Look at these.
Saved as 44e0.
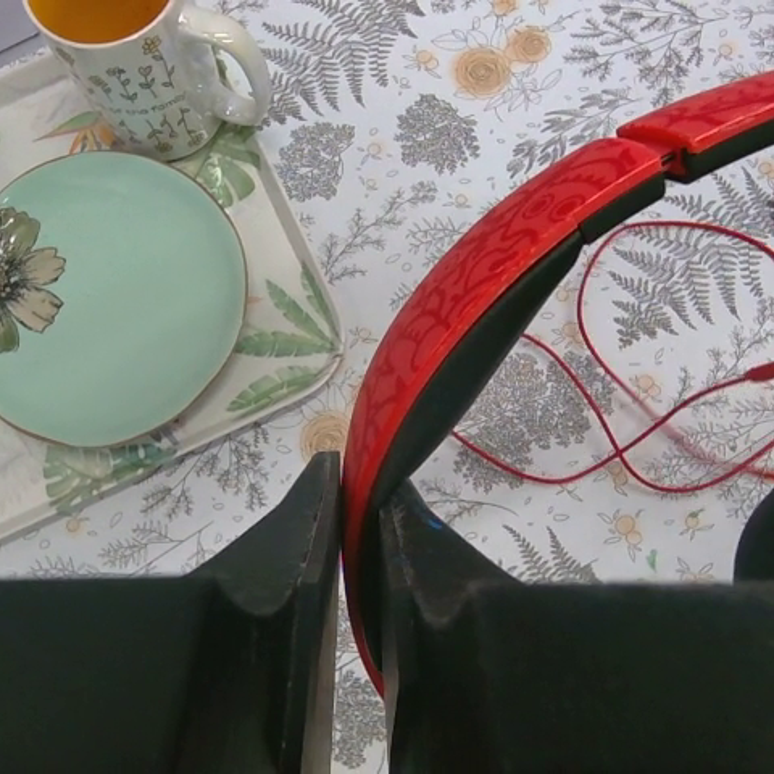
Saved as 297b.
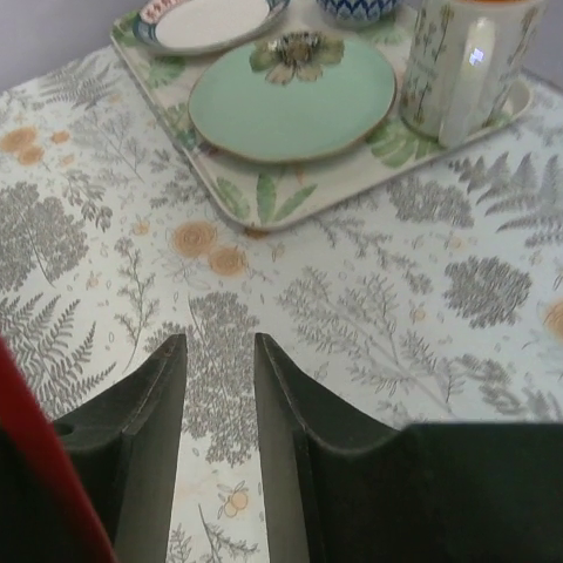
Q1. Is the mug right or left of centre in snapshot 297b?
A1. right

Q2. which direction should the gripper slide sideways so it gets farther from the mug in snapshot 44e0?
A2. right

